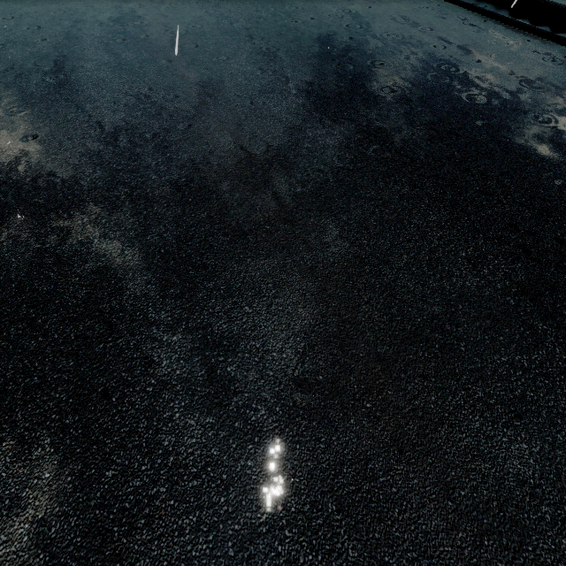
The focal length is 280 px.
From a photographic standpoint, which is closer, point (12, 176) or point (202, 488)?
point (202, 488)

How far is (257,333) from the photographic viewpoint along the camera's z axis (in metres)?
1.48

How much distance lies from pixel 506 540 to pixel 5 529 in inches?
72.2

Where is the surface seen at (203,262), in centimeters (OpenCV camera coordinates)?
(-49, -13, 174)

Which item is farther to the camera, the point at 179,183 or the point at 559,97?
the point at 559,97

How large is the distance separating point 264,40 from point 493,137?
129 inches

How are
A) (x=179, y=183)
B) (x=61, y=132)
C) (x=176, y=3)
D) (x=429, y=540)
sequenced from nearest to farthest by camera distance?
(x=429, y=540) → (x=179, y=183) → (x=61, y=132) → (x=176, y=3)

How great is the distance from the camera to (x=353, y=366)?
139 centimetres

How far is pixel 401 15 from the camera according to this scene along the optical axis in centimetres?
473

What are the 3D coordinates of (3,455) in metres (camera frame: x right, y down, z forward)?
(-1.15, 0.71, 1.16)

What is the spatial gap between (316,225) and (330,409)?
1.17m

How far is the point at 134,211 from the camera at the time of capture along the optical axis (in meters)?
1.97

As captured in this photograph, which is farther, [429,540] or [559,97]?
[559,97]

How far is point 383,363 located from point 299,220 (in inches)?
42.0

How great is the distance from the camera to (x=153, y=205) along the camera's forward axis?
6.60ft

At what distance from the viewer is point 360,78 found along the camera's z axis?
3.30 metres

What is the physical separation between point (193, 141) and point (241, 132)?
45 centimetres

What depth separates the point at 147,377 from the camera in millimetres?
1346

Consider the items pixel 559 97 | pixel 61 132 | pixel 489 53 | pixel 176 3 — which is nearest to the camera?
pixel 61 132

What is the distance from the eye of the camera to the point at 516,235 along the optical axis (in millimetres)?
1921

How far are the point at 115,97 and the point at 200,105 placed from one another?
897 mm

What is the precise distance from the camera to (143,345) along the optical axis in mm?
1434

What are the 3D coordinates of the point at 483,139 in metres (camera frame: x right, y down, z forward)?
(1.84, -1.32, 2.60)
